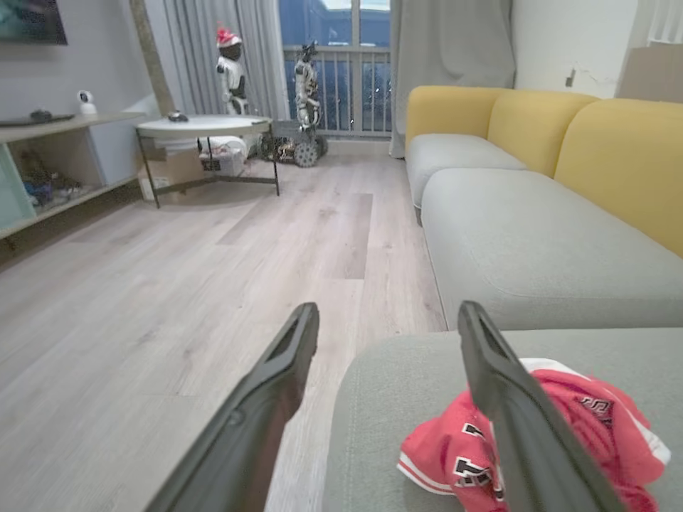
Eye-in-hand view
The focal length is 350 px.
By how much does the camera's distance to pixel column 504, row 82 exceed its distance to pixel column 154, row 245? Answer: 1.1 metres.
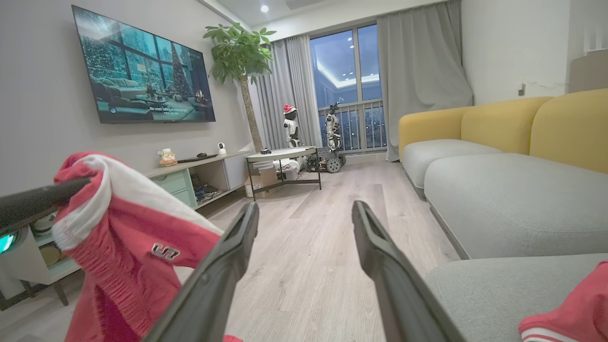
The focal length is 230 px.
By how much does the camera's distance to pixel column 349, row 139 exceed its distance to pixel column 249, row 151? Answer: 1.2 metres.
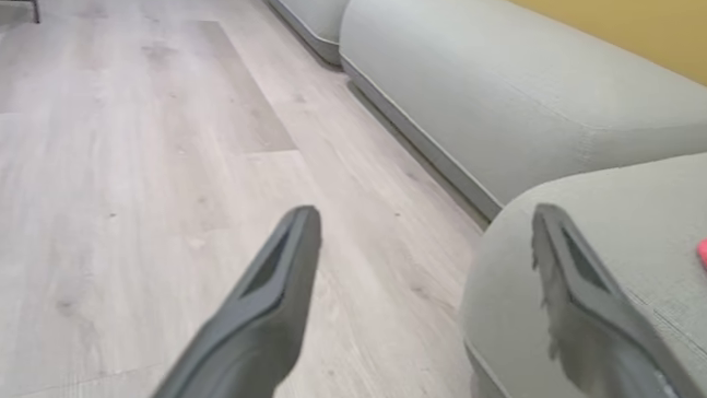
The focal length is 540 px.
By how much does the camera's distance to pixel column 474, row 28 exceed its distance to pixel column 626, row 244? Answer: 0.7 metres.
